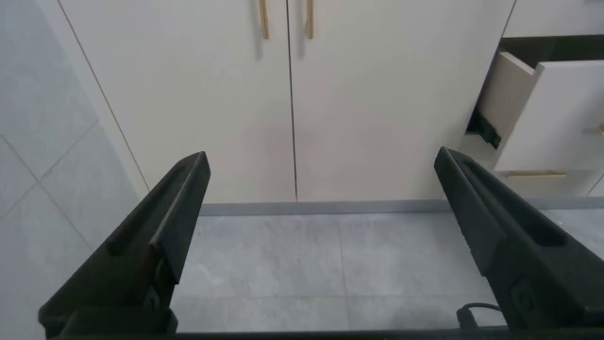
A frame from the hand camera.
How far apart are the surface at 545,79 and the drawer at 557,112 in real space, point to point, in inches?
3.3 in

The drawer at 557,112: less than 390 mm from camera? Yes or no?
no

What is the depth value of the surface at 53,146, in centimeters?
56.1 cm

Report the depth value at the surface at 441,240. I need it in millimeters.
929 mm

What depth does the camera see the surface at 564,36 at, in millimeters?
603 mm

